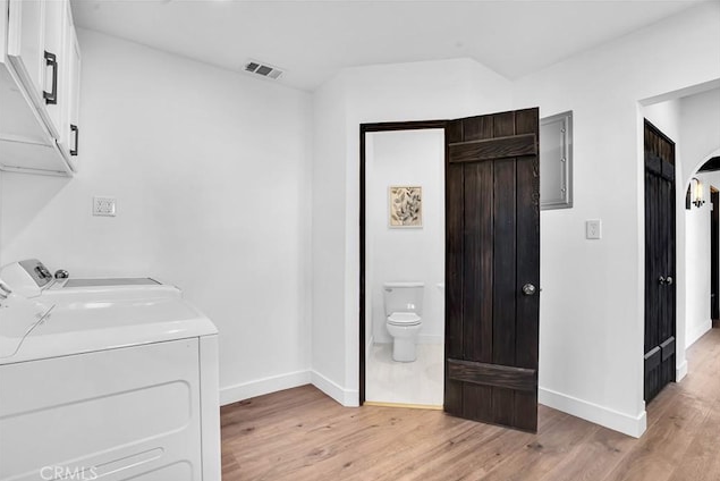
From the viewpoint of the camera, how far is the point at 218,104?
272 cm

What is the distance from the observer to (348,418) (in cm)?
251

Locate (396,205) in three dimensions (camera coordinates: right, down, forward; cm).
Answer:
(41, -39, 426)

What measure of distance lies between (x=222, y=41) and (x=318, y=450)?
100 inches

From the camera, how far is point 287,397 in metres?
2.83

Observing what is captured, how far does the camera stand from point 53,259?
7.01ft

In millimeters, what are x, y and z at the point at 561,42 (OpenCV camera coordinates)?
(1299, -1274, 2419)

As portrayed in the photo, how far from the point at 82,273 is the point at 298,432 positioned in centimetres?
160

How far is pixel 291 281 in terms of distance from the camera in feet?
10.1

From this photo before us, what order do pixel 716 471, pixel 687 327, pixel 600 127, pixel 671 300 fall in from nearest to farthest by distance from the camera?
1. pixel 716 471
2. pixel 600 127
3. pixel 671 300
4. pixel 687 327

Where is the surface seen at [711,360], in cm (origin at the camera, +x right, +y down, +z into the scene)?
(349, 119, 372)

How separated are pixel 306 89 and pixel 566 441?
10.1 feet

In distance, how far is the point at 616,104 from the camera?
2.38m

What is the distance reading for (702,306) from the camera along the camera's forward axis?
476 centimetres

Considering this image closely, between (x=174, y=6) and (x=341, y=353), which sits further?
(x=341, y=353)

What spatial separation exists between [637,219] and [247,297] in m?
2.66

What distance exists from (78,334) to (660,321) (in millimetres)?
3625

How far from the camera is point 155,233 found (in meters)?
2.46

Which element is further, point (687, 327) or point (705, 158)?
point (687, 327)

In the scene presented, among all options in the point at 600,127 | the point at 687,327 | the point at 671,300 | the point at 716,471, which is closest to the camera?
the point at 716,471

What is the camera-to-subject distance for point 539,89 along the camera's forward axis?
281cm

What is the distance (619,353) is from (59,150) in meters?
3.23
